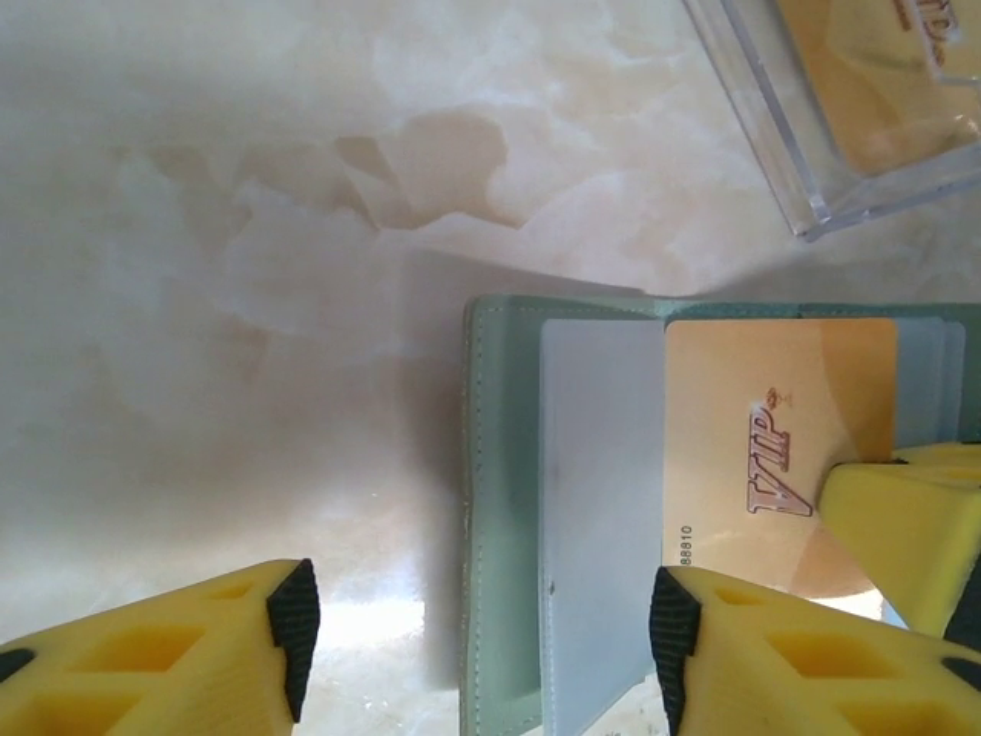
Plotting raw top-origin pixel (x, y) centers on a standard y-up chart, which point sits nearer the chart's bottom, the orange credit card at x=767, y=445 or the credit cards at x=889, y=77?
the credit cards
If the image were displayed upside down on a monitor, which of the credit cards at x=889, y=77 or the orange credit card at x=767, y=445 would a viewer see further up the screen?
the orange credit card
